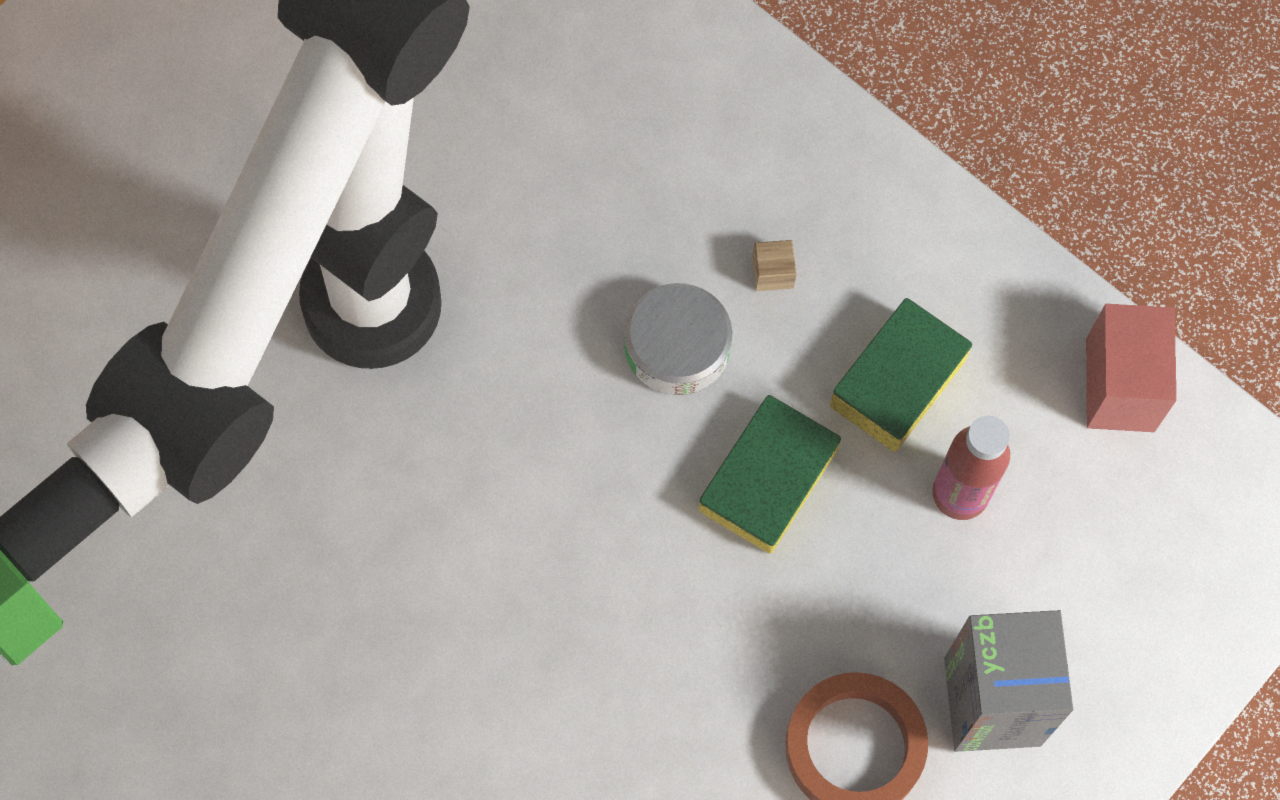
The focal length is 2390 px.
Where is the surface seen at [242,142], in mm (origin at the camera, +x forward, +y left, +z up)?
(1972, 327, 212)

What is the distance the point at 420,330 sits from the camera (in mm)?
1884

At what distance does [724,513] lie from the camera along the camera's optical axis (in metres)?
1.844

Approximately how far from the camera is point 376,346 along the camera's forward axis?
1876 millimetres

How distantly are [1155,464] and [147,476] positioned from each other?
799 millimetres

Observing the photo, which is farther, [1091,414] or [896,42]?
[896,42]

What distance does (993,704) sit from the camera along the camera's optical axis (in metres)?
1.692

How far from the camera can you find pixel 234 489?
6.138ft

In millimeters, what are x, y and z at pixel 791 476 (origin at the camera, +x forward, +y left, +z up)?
(1855, -117, -59)

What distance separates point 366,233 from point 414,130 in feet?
0.923

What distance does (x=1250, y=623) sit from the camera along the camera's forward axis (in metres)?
1.852

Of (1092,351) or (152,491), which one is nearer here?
(152,491)

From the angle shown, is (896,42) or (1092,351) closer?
(1092,351)

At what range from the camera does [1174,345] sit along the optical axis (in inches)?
72.72

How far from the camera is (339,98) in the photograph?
153.7cm

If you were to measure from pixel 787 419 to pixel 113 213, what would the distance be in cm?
57.4

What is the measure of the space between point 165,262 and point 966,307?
0.648m
